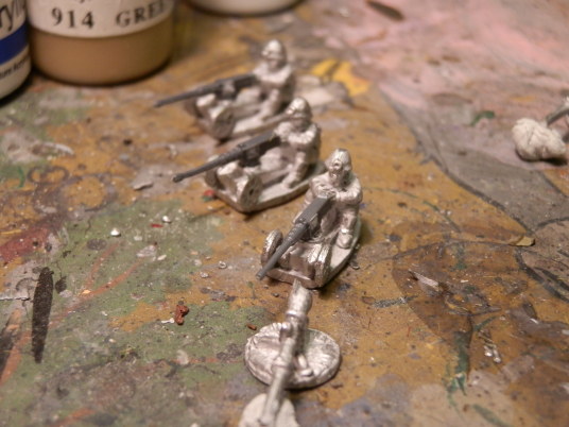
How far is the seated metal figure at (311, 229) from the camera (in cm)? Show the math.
Edges: (350, 154), (257, 275)
Real size ≈ 1.9 cm
Apparent size = √((350 - 257)² + (275 - 154)²) = 153 px
Focal length ≈ 1000 px
Depth = focal length × real size / apparent size = 1000 × 1.9 / 153 = 12.4 cm
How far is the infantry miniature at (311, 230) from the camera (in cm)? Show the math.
Edges: (350, 156), (257, 276)
Real size ≈ 1.9 cm
Apparent size = √((350 - 257)² + (276 - 156)²) = 152 px
Depth = focal length × real size / apparent size = 1000 × 1.9 / 152 = 12.5 cm
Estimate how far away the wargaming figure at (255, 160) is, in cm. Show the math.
Edges: (174, 182), (304, 99)
Real size ≈ 2.2 cm
Apparent size = √((304 - 174)² + (182 - 99)²) = 154 px
Depth = focal length × real size / apparent size = 1000 × 2.2 / 154 = 14.3 cm
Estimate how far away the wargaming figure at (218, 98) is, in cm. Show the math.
Edges: (155, 106), (278, 40)
Real size ≈ 2.2 cm
Apparent size = √((278 - 155)² + (106 - 40)²) = 140 px
Depth = focal length × real size / apparent size = 1000 × 2.2 / 140 = 15.7 cm
